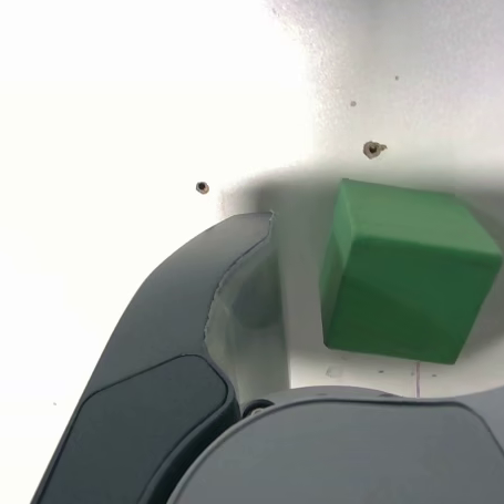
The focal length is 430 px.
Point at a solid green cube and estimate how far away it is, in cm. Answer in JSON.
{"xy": [411, 273], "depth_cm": 11.4}
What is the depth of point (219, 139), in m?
0.139
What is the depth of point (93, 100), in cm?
13.5
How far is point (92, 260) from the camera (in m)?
0.165
